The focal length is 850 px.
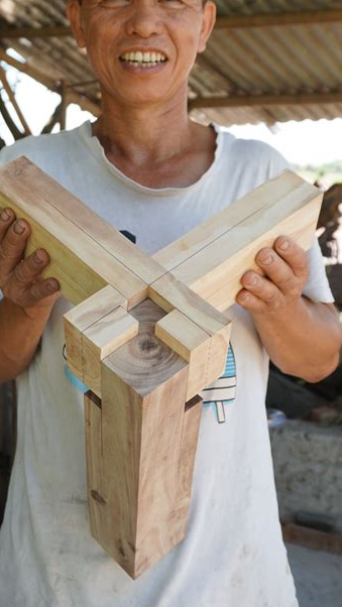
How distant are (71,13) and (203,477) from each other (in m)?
0.88

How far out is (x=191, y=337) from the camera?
1.05 meters

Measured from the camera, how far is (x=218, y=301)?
4.06 ft

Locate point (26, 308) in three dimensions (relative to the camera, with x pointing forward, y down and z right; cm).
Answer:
(132, 1, -22)

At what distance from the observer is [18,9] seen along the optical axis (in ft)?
22.2

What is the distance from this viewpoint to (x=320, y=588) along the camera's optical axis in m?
3.93

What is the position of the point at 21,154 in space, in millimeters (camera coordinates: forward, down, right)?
(1493, -264, -265)

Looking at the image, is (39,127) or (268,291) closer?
(268,291)

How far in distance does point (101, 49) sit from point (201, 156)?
261 millimetres

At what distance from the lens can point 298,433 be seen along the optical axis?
432 centimetres

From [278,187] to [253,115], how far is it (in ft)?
21.3

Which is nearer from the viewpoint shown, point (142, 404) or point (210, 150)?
point (142, 404)

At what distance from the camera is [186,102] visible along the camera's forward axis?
156 centimetres

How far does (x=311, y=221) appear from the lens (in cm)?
129

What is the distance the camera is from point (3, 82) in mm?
6997

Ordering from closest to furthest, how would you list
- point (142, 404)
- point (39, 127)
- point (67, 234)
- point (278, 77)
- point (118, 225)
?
point (142, 404), point (67, 234), point (118, 225), point (278, 77), point (39, 127)

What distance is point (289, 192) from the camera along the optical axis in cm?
128

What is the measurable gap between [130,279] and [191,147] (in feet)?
1.56

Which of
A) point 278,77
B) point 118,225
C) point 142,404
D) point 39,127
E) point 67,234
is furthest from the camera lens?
point 39,127

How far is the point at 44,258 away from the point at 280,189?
37 cm

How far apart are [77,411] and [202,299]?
0.38 metres

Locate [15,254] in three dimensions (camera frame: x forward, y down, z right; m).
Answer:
(1.26, -0.07, -0.23)

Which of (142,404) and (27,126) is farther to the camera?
(27,126)
